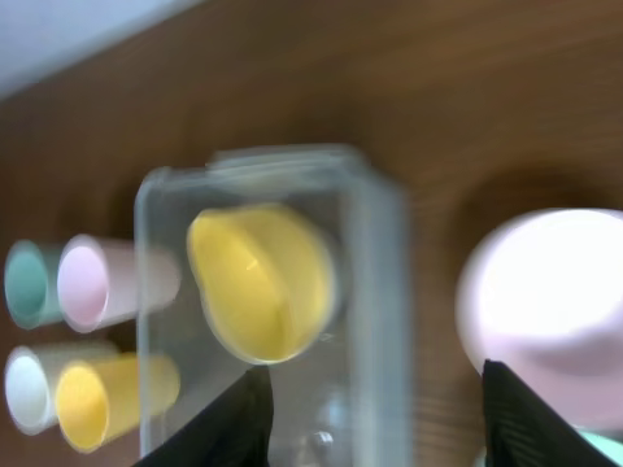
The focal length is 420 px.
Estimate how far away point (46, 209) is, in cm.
56.0
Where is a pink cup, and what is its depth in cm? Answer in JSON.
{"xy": [99, 289], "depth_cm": 39.6}
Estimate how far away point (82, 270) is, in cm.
39.5
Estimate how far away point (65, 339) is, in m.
0.534
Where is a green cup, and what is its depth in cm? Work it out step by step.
Location: (31, 263)
Edges: (31, 242), (33, 327)
Apparent span = √((33 - 31)² + (327 - 242)²) = 85 px
True span ≈ 8.5 cm
Distance from the camera = focal length × true span / apparent span = 420 × 8.5 / 85 = 42.0 cm
